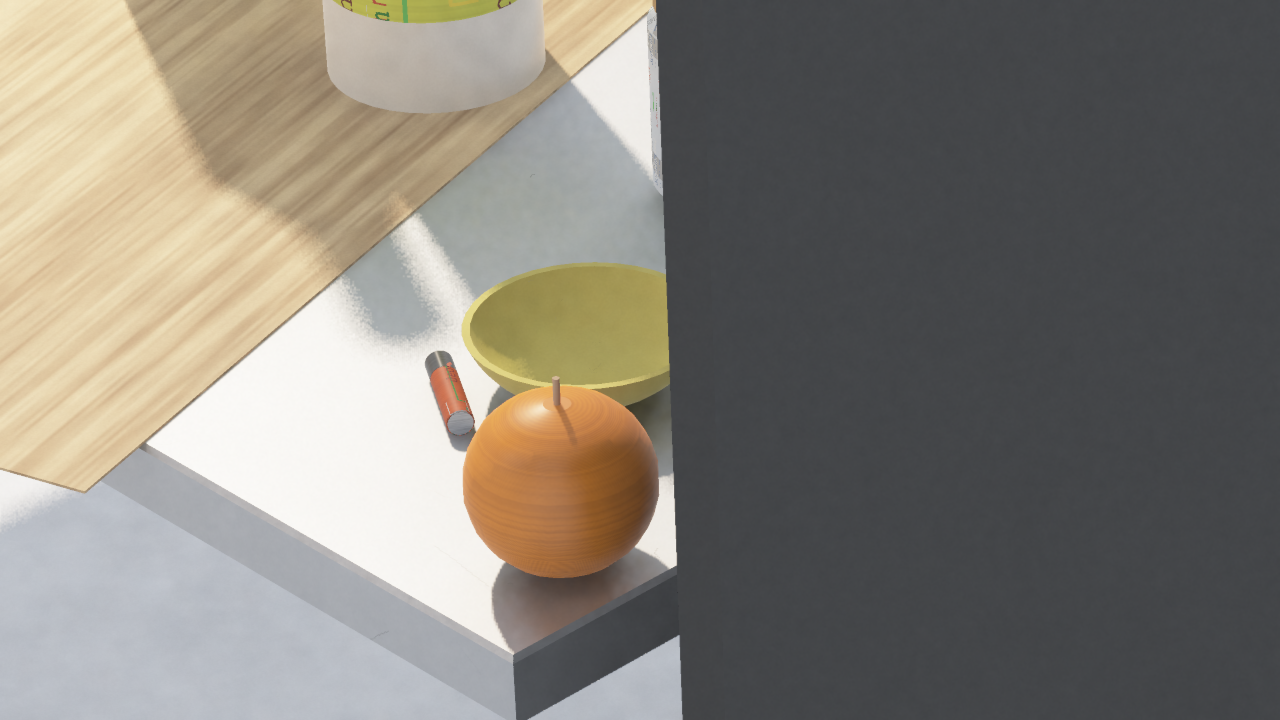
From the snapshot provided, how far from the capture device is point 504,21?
2126mm

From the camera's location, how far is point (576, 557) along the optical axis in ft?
5.964

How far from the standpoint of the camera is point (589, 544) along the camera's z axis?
5.955 feet

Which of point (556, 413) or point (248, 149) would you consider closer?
point (556, 413)

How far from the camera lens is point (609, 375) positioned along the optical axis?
1951 mm

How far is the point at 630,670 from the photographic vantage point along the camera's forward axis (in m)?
2.886

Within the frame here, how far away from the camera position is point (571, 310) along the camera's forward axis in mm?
1979

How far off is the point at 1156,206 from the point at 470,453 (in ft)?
0.815

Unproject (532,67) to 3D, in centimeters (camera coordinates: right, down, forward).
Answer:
(-4.3, -11.7, 215.1)

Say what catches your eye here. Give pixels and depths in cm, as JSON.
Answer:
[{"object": "bowl", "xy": [574, 330], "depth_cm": 197.7}]

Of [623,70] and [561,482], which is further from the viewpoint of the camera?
[623,70]

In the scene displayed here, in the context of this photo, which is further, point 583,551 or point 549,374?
point 549,374

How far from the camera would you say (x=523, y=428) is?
5.958 feet

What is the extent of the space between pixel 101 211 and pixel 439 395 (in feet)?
0.677

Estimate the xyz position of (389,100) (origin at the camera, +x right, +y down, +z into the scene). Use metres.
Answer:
(-0.099, -0.103, 2.135)

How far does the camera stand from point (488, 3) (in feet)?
6.946

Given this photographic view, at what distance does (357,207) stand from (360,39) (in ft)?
0.292

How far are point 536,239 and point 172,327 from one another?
0.146m
